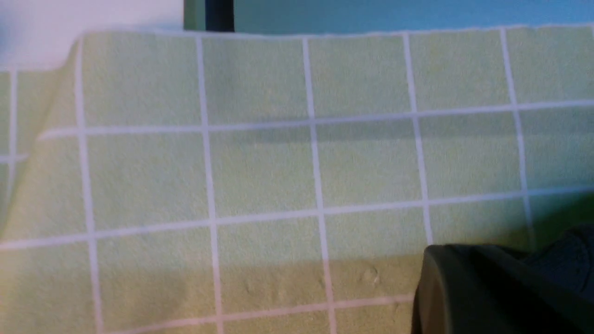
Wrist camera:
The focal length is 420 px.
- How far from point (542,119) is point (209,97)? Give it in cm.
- Approximately 15.3 centimeters.
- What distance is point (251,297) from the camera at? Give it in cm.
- It's roughly 17.8 centimeters from the lens.
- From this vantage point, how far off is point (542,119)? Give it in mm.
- 196 millimeters, roughly.
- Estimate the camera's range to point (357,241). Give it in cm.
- Depth: 18.4 centimeters.
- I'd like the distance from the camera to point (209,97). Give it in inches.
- Depth: 7.2 inches.
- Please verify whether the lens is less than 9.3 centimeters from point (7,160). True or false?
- false
